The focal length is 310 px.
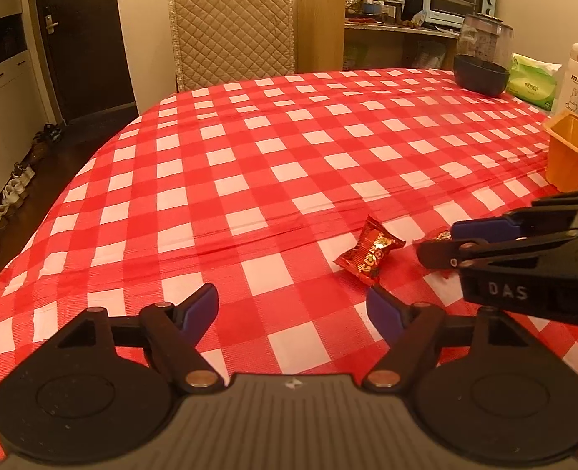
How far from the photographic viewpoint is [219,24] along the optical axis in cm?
83.4

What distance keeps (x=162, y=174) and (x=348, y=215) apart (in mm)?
183

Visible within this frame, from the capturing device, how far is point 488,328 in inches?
3.00

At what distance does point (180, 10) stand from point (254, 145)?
31.79 inches

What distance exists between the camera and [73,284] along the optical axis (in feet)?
0.604

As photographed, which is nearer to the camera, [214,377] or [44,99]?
[214,377]

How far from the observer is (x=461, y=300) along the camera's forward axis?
18.0 centimetres

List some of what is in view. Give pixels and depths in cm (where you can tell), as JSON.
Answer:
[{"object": "quilted chair", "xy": [230, 33], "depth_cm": 86.6}, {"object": "green tissue pack", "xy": [531, 82], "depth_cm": 47.7}, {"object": "dark jar", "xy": [482, 61], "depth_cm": 43.7}, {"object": "white bottle", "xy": [576, 79]}]

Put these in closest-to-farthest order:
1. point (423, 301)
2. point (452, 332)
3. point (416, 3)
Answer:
point (452, 332), point (423, 301), point (416, 3)

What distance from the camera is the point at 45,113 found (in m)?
2.000

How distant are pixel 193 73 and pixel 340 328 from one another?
1.001 meters

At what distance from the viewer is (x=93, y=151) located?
1.882 m

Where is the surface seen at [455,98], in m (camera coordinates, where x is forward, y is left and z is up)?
(0.442, -0.286, 0.230)

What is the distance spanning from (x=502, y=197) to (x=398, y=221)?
5.07 inches

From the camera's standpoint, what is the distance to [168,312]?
0.335ft

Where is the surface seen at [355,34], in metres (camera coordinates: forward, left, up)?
(1.164, -0.298, 0.892)

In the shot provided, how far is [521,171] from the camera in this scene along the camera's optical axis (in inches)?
11.26

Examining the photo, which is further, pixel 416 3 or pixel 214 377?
pixel 416 3
